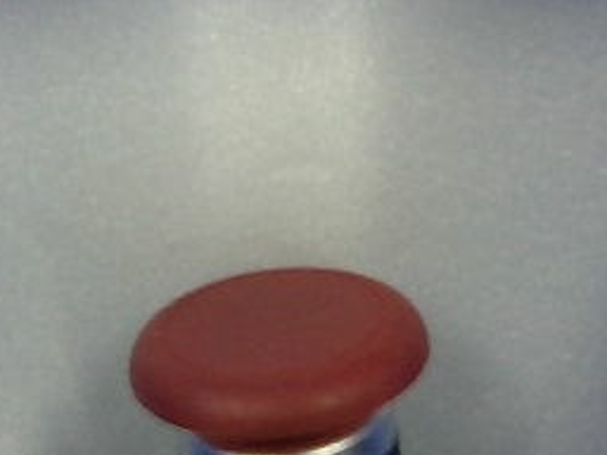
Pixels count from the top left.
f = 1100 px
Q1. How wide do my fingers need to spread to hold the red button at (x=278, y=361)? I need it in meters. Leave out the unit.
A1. 0.039

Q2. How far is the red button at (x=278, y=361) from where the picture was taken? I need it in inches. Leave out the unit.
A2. 5.4

